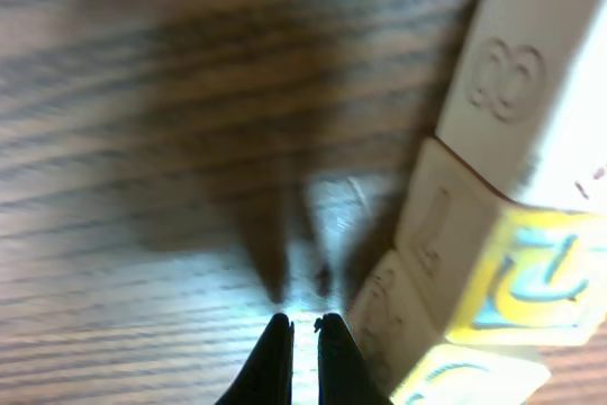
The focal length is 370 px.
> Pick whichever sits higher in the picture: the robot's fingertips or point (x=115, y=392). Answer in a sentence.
The robot's fingertips are higher in the picture.
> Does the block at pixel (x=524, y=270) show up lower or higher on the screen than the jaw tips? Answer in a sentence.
In the 2D image, the block at pixel (x=524, y=270) appears higher than the jaw tips.
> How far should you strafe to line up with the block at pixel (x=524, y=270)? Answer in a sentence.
The side offset from the fingertips to the block at pixel (x=524, y=270) works out to 37 mm right.
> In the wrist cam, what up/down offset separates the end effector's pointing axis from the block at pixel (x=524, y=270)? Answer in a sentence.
The up/down move of the end effector in its own frame that lines it up with the block at pixel (x=524, y=270) is 36 mm up.
